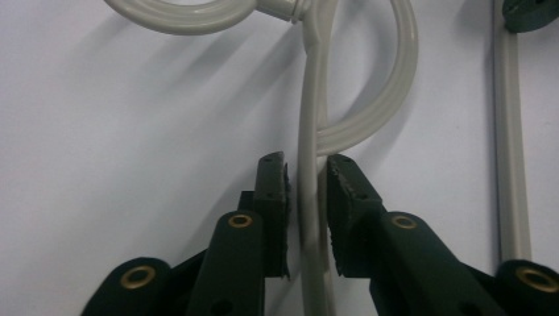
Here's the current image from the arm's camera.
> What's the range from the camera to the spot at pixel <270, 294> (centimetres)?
Roughly 10.1 cm from the viewpoint.
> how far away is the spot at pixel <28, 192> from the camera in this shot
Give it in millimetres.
Roughly 125 mm from the viewpoint.
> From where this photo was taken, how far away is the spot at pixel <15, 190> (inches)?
I'd estimate 4.9 in.
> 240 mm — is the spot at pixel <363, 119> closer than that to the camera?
Yes
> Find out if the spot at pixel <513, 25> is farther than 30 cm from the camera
No
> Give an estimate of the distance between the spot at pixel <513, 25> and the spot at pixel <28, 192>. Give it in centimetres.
Somewhere around 24.0 cm.
